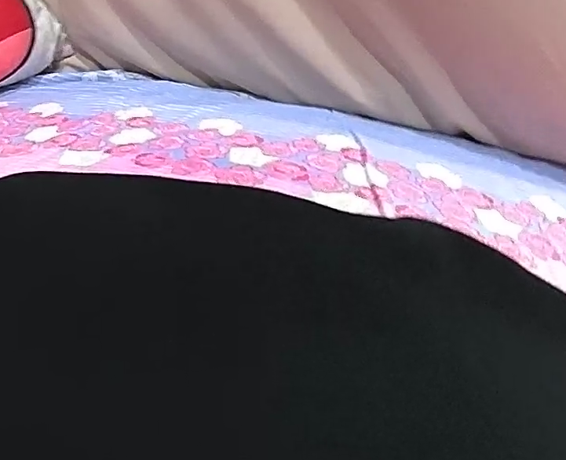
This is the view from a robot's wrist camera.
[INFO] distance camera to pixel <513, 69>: 36 cm
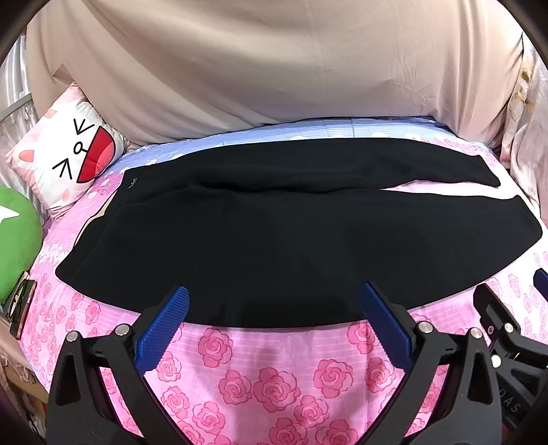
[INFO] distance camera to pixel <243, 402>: 12 cm
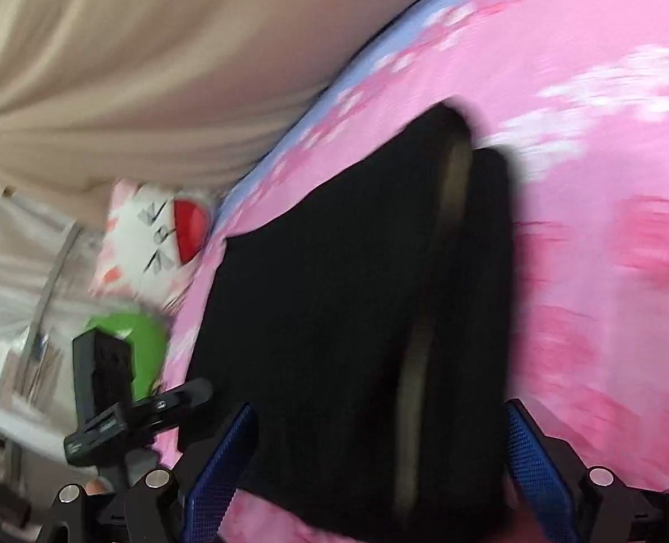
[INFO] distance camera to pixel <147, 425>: 20 cm
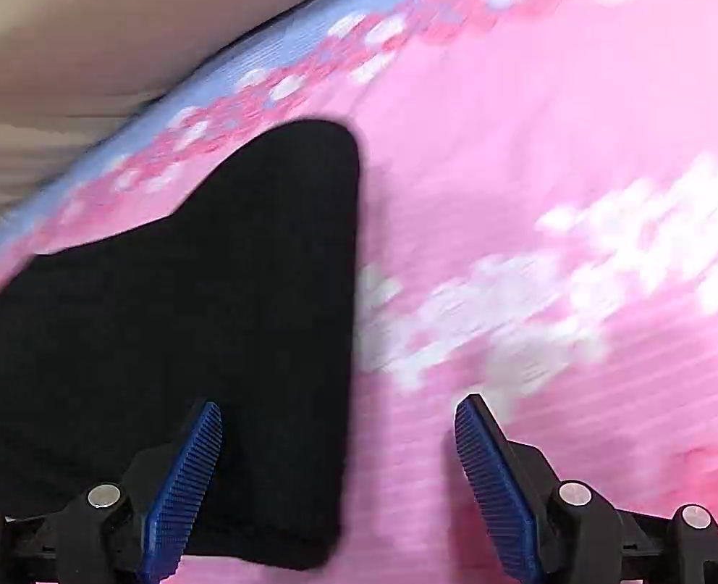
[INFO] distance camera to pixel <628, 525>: 7 cm
